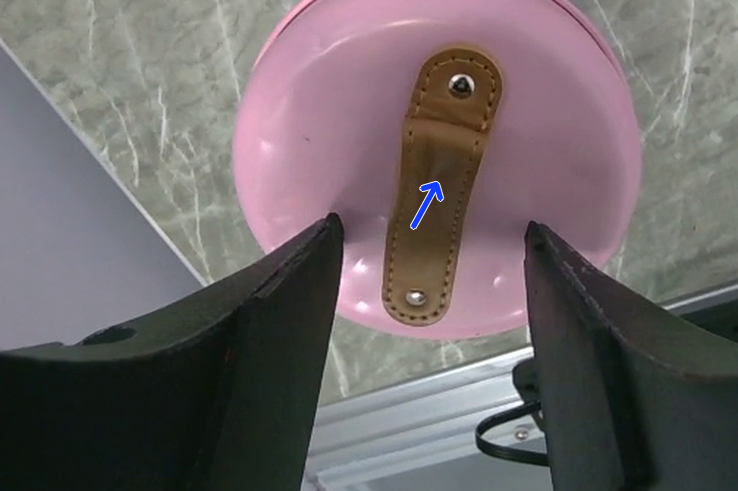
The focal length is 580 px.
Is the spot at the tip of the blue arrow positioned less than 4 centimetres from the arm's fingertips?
yes

